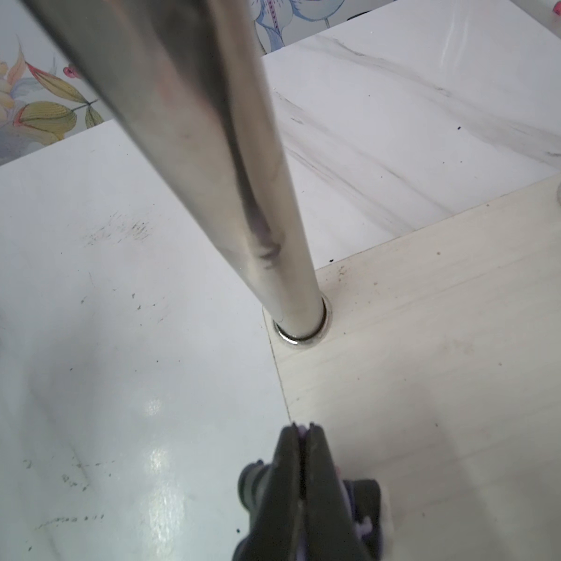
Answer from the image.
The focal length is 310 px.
**From the wrist camera, does the chrome leg near (168, 57) show up left or right of the gripper?**
Left.

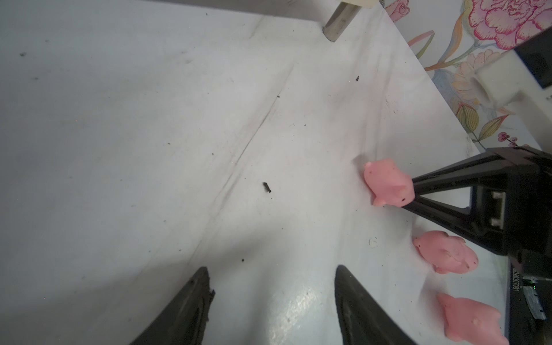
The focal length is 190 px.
**From the wrist camera, does the pink pig near (389, 183) show up left or right of the gripper?**
Right.

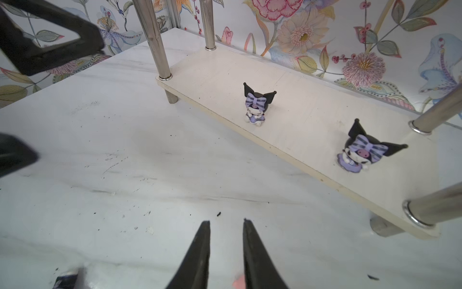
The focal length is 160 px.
**From the wrist camera, does the tiny purple-and-black cartoon figurine near (257, 100) show up left or right of the gripper?**
Right.

